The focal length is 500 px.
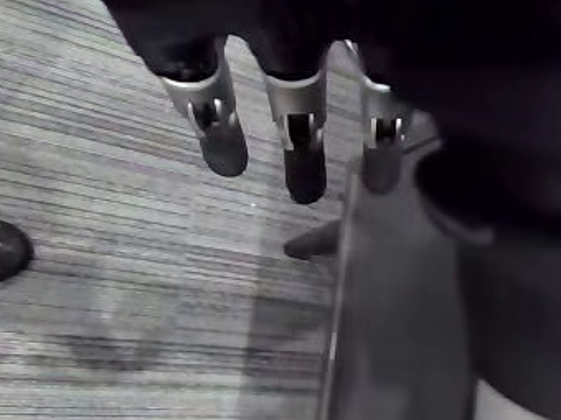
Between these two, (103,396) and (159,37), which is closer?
(159,37)

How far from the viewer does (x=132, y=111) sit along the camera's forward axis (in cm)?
56.5

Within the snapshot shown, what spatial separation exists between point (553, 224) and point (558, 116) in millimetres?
15

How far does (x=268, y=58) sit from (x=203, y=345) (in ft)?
1.57

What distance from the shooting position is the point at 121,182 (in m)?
0.55

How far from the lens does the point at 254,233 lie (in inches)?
22.73

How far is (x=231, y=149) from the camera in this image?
0.536 ft

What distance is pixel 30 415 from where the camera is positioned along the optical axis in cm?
50.0

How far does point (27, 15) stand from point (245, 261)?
1.054 ft

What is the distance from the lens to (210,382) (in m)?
0.55

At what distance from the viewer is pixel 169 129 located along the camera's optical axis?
1.872 feet

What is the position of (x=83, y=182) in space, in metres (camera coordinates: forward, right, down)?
(0.542, -0.193, -0.025)

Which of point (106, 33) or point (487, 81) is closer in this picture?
point (487, 81)

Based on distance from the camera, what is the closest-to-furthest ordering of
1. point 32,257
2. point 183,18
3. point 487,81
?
point 487,81 → point 183,18 → point 32,257

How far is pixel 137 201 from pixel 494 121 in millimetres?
519

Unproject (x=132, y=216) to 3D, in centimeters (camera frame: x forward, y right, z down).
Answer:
(54.8, -15.0, 0.9)

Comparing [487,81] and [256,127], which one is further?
[256,127]

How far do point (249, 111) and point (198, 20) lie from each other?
506 mm

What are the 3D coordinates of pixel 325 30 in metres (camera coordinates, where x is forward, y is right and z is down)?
(0.090, 0.008, -0.031)

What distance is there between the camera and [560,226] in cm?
6.2

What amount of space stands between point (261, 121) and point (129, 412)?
1.126 feet

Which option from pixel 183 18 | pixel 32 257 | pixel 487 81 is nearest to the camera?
pixel 487 81

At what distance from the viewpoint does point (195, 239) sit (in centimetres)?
56.0
